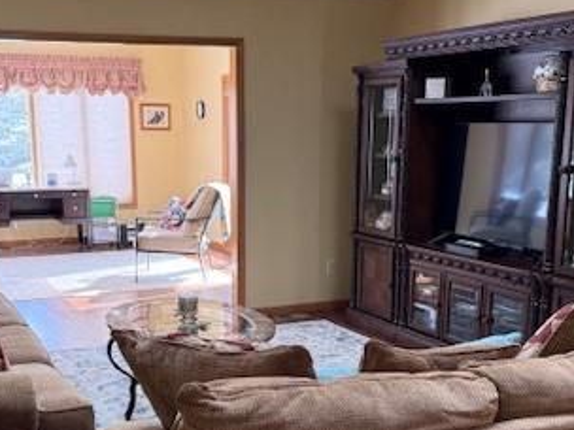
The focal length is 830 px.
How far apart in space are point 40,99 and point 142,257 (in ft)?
7.89

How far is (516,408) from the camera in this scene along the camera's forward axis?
1969 millimetres

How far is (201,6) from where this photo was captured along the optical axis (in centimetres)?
579

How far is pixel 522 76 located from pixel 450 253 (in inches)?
44.5

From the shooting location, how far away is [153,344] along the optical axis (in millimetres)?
1978

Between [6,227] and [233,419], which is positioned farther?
[6,227]

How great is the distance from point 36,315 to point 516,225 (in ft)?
11.6

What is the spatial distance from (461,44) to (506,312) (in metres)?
1.53

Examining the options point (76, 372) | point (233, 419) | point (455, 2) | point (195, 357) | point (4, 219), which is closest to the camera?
point (233, 419)

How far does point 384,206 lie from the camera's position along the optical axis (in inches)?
230

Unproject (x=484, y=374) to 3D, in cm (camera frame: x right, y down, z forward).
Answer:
(47, 38, 200)

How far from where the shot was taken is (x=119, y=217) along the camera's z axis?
1024 cm

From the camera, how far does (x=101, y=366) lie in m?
4.76

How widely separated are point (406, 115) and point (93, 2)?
214 centimetres

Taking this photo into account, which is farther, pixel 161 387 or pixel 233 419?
pixel 161 387

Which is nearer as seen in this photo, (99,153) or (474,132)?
(474,132)

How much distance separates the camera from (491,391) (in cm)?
194

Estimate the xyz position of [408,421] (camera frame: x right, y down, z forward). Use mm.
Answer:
(264, 449, 1793)

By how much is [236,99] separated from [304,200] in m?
0.91

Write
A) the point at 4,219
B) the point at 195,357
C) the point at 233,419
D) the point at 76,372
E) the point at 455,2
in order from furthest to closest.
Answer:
the point at 4,219, the point at 455,2, the point at 76,372, the point at 195,357, the point at 233,419

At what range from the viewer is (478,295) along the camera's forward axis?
192 inches

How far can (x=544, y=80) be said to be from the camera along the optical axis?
465cm

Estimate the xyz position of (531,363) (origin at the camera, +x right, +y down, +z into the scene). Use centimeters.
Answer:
(60, 37, 208)
